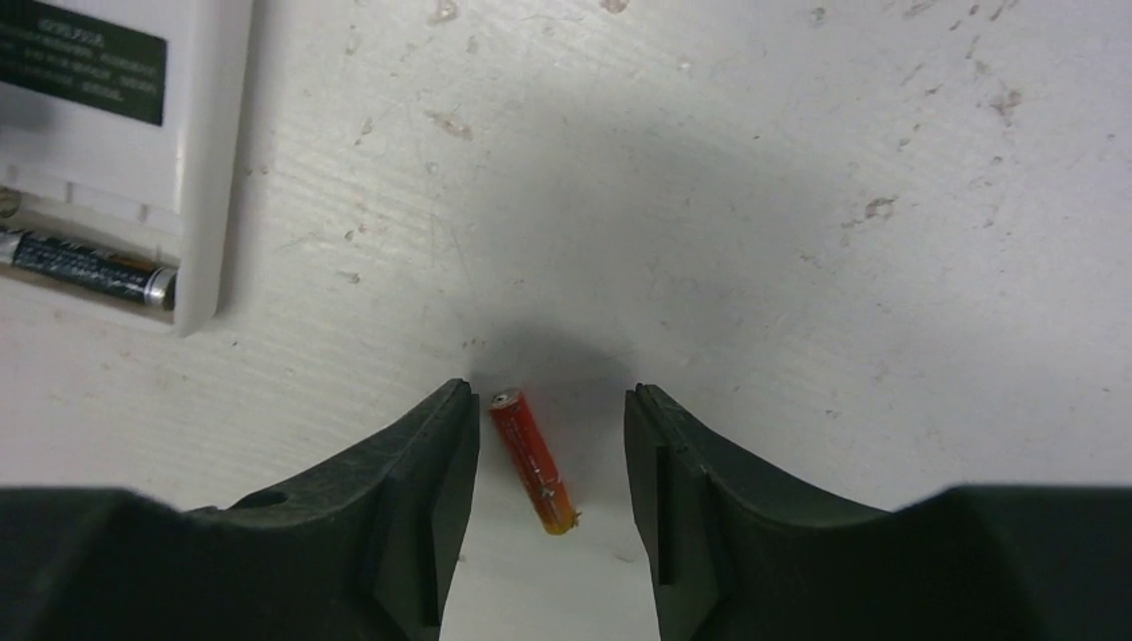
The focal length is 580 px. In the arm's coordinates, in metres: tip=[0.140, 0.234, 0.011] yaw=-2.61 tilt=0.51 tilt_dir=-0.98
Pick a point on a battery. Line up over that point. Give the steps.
Battery: pixel (513, 417)
Where the gripper would land: (551, 379)
Gap right in the image ≈ -0.009 m
Gap up in the image ≈ -0.007 m
Image right, in the arm's axes = (cos(yaw), sin(yaw)) = (cos(-2.61), sin(-2.61)) = (-0.862, -0.507)
Image up, in the arm's axes = (-sin(yaw), cos(yaw)) = (0.507, -0.862)
Move = gap right × image right + gap up × image up = -0.009 × (-0.862, -0.507) + (-0.007) × (0.507, -0.862) = (0.004, 0.011) m
Goal = tip + move = (0.140, 0.234) + (0.004, 0.011) = (0.144, 0.245) m
Distance to move = √(0.004² + 0.011²) = 0.012 m
Lined up before moving (within 0.02 m)? 0.012 < 0.02, so yes
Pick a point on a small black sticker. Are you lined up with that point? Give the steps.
Small black sticker: pixel (76, 59)
Where the gripper would land: (551, 379)
Gap right in the image ≈ -0.092 m
Gap up in the image ≈ 0.078 m
Image right, in the arm's axes = (cos(yaw), sin(yaw)) = (cos(-2.61), sin(-2.61)) = (-0.862, -0.507)
Image up, in the arm's axes = (-sin(yaw), cos(yaw)) = (0.507, -0.862)
Move = gap right × image right + gap up × image up = -0.092 × (-0.862, -0.507) + 0.078 × (0.507, -0.862) = (0.119, -0.021) m
Goal = tip + move = (0.140, 0.234) + (0.119, -0.021) = (0.259, 0.213) m
Distance to move = √(0.119² + (-0.021)²) = 0.121 m
Lined up (within 0.02 m)? 0.121 ≥ 0.02, so no
